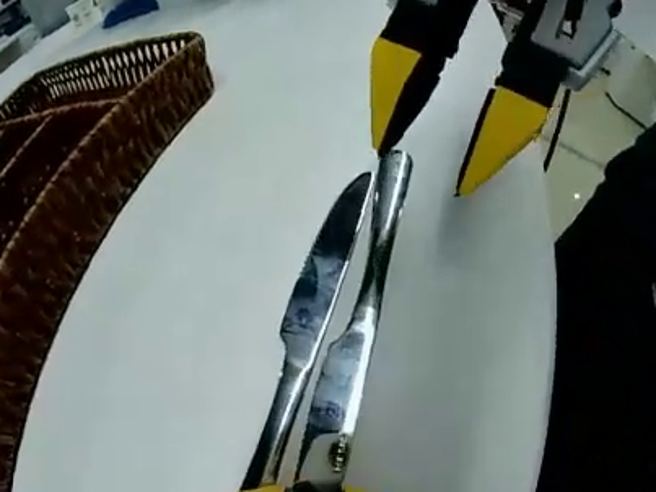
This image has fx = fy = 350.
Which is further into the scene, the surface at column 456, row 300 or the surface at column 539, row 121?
Ranking the surface at column 456, row 300 and the surface at column 539, row 121 by depth, the farther comes out as the surface at column 456, row 300.

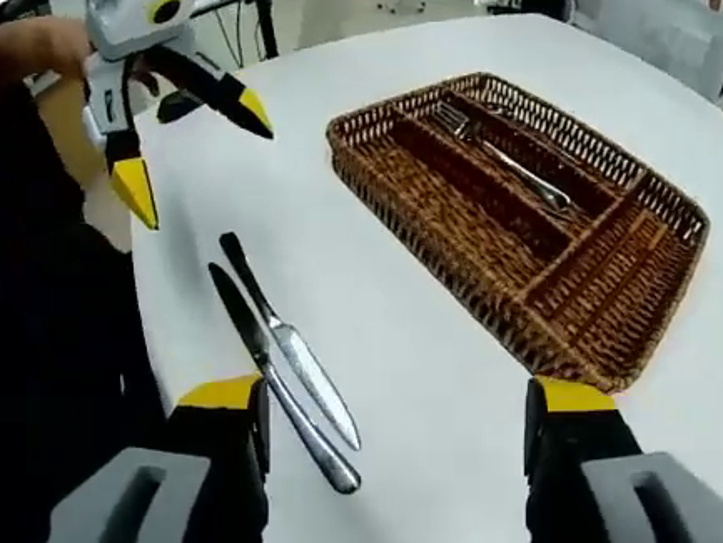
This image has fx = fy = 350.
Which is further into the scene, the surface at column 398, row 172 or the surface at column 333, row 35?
Ranking the surface at column 398, row 172 and the surface at column 333, row 35 by depth, the farther comes out as the surface at column 333, row 35.

